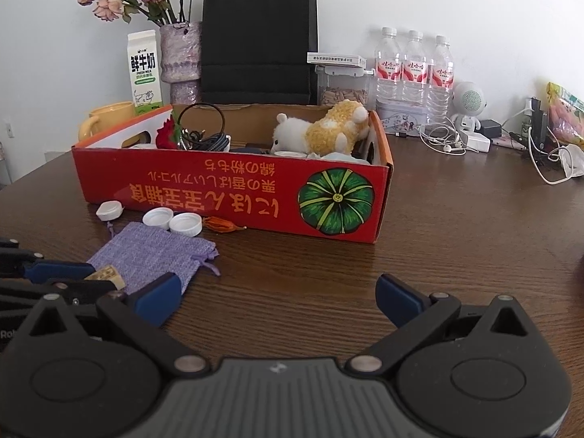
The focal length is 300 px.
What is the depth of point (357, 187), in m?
0.22
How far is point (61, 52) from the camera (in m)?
0.81
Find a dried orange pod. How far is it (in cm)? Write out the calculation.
Position in the image: (217, 224)
Edges: (202, 220), (237, 230)
Size in pixels = √((237 − 202)² + (230 − 220)²) = 36 px
Real size ≈ 3.3 cm
Depth = focal length × real size / size in pixels = 300 × 3.3 / 36 = 27.5 cm
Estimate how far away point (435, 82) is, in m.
0.55
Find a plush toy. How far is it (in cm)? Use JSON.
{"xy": [344, 124], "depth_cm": 35.7}
